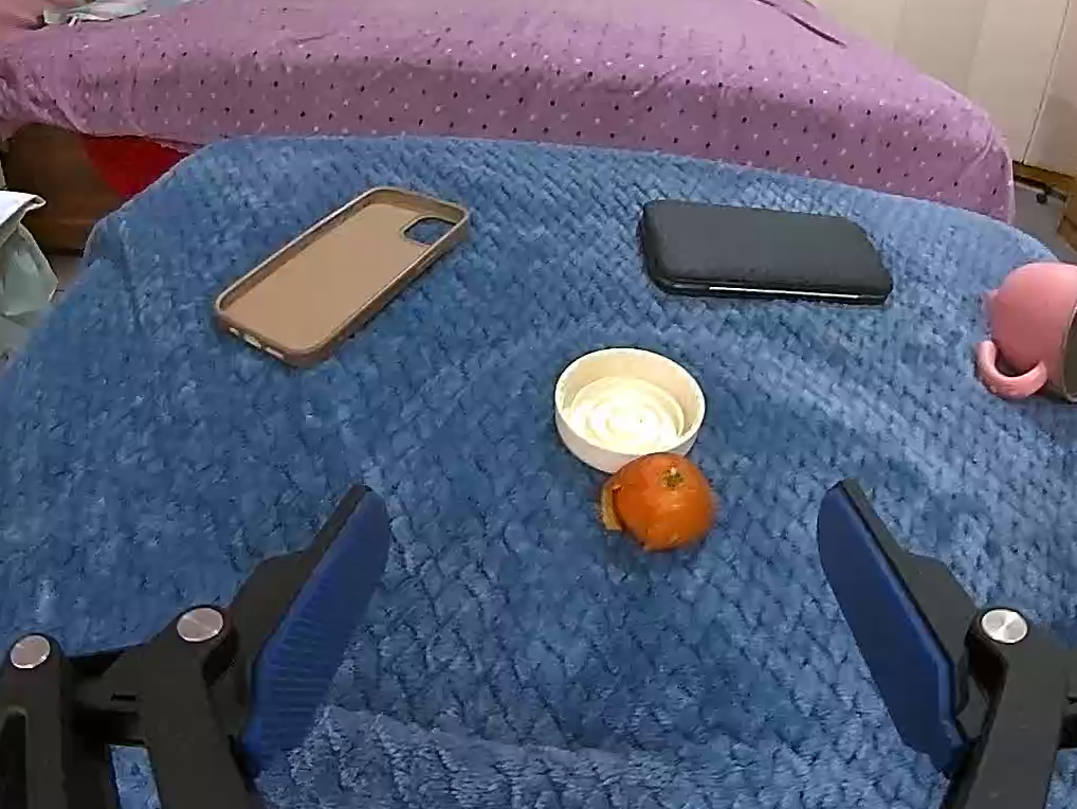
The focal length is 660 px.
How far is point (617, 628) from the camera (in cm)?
19.6
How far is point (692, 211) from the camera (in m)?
0.400
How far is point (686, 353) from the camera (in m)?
0.317
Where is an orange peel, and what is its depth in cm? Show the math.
Position in the image: (659, 498)
Edge pixels: (599, 501), (716, 501)
Span in the image = 716 − 599 = 117 px
Real span ≈ 4.2 cm
Depth = focal length × real span / span in the image = 660 × 4.2 / 117 = 23.7 cm
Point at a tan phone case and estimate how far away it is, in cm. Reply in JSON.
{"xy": [342, 273], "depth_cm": 32.5}
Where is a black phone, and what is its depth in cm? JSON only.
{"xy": [764, 252], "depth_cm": 37.7}
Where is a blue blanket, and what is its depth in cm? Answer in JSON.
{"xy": [495, 657], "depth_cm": 18.2}
